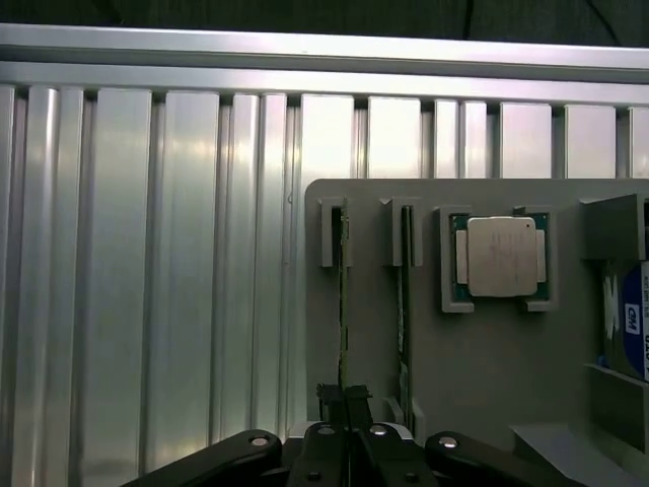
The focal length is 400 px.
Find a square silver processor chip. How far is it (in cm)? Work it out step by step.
Location: (501, 242)
Edge pixels: (503, 217), (503, 296)
Apparent size = 296 - 217 = 79 px
Real size ≈ 4.3 cm
Depth = focal length * real size / apparent size = 400 * 4.3 / 79 = 21.8 cm
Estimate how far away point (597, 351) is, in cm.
22.7
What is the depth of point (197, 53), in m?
0.235
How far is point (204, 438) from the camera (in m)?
0.227
